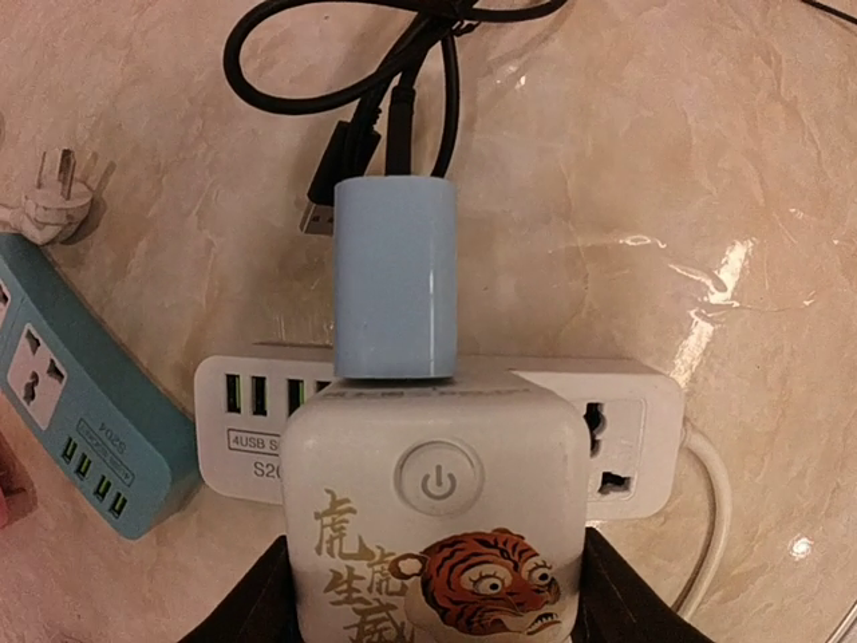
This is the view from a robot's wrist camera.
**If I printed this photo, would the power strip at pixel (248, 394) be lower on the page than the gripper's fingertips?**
No.

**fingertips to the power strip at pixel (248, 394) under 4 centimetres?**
No.

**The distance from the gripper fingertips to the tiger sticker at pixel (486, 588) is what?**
Approx. 21 millimetres.

